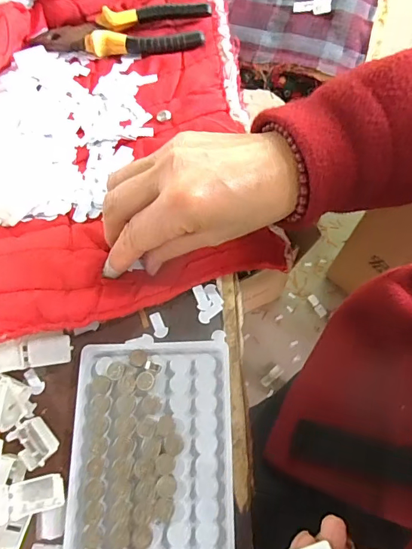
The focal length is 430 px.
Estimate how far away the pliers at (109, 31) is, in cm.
35.7
